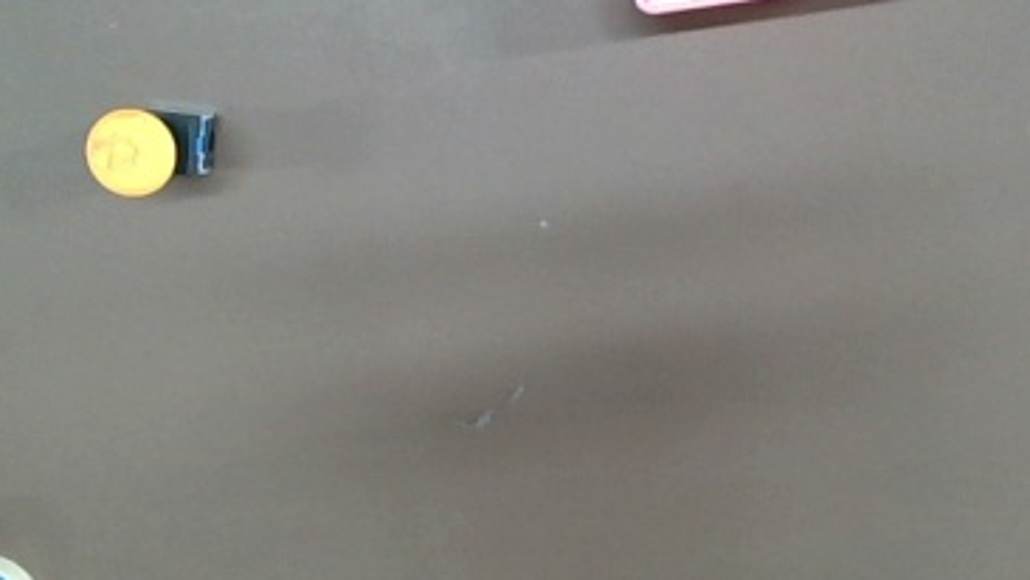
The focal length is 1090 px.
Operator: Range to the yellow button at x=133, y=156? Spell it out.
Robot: forty-eight centimetres
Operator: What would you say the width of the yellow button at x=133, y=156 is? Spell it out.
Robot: four centimetres
